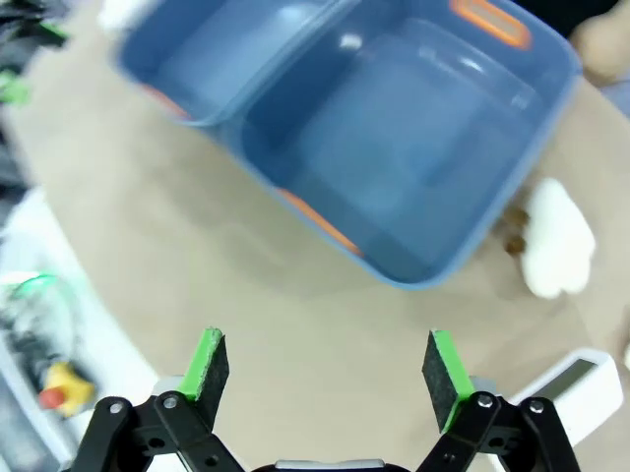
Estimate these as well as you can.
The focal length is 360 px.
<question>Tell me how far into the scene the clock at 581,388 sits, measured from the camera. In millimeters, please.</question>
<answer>~210 mm</answer>
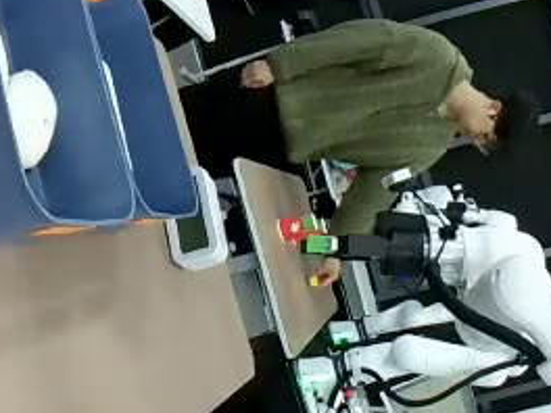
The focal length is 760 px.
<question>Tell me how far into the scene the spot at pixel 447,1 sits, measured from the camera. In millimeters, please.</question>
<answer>~4495 mm</answer>
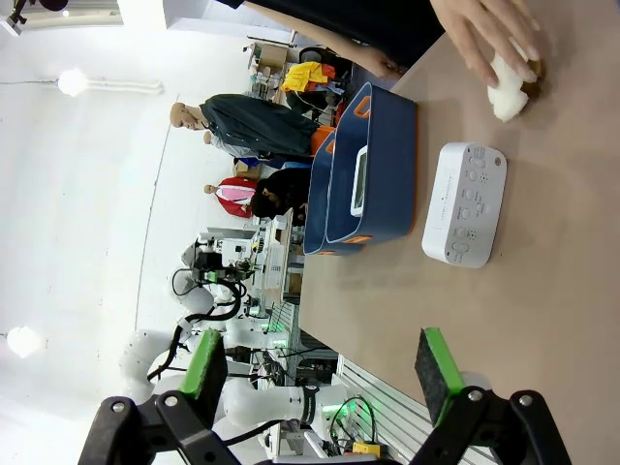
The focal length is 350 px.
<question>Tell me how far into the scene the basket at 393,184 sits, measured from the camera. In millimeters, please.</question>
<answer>~546 mm</answer>
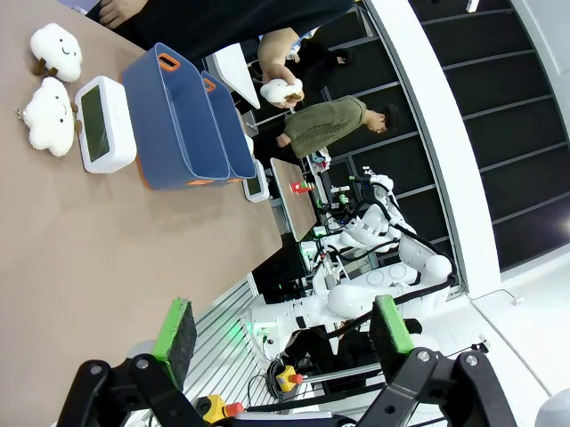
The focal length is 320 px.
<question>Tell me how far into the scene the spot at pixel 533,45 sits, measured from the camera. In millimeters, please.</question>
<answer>~3311 mm</answer>
